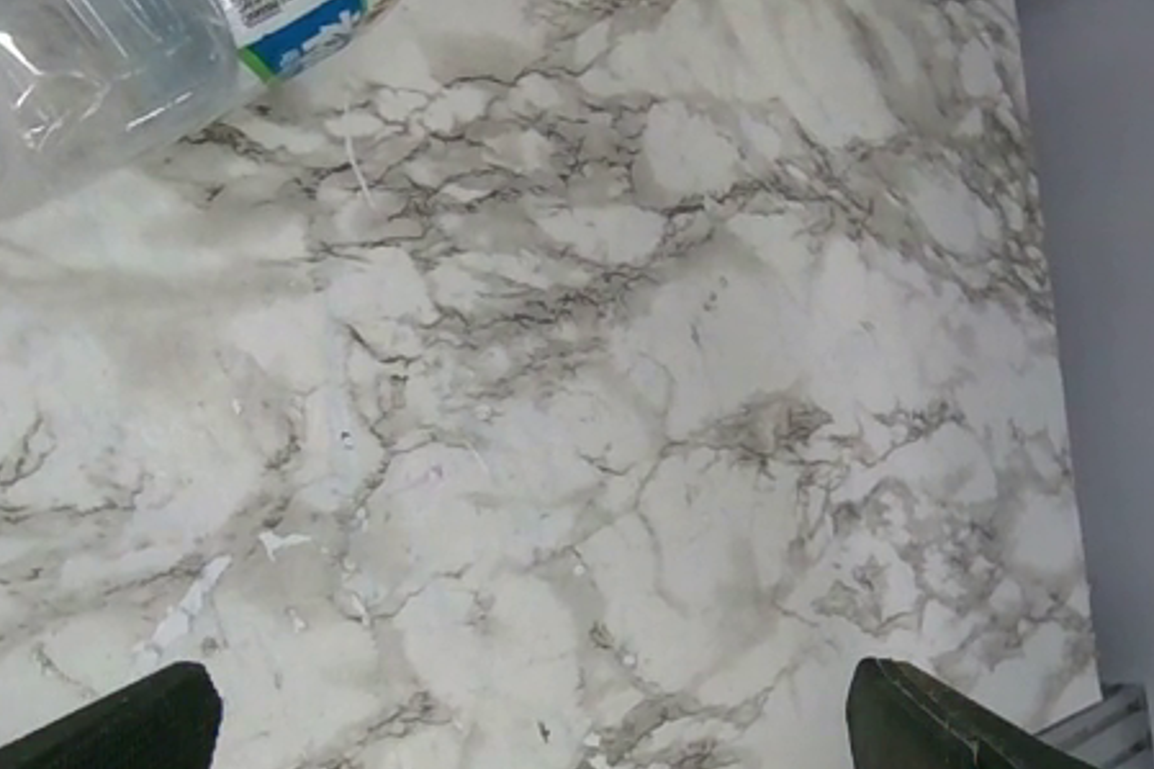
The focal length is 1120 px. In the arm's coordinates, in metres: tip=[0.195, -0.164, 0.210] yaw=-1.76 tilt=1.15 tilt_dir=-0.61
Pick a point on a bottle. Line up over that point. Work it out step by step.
Bottle: at (55, 34)
Where the gripper would land: (35, 675)
Error right in the image ≈ -0.019 m
Error up in the image ≈ 0.153 m
Image right, in the arm's axes = (cos(yaw), sin(yaw)) = (cos(-1.76), sin(-1.76)) = (-0.188, -0.982)
Image up, in the arm's axes = (-sin(yaw), cos(yaw)) = (0.982, -0.188)
Move = error right * image right + error up * image up = -0.019 * (-0.188, -0.982) + 0.153 * (0.982, -0.188) = (0.154, -0.010) m
Target = tip + move = (0.195, -0.164) + (0.154, -0.010) = (0.349, -0.174) m
Distance to move = sqrt(0.154^2 + (-0.010)^2) = 0.154 m
Already lined up (within 0.02 m)? 0.154 >= 0.02, so no
